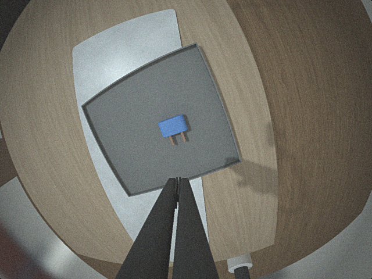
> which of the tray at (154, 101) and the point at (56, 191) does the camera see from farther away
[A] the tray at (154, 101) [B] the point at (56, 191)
B
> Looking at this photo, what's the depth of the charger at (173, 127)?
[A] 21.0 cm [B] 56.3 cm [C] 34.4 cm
A
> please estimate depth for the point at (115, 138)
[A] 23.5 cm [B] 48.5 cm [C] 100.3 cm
A
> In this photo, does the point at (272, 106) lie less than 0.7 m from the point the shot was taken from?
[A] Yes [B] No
B
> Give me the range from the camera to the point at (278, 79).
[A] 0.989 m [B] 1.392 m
A
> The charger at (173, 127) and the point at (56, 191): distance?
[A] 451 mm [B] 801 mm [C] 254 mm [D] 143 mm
A
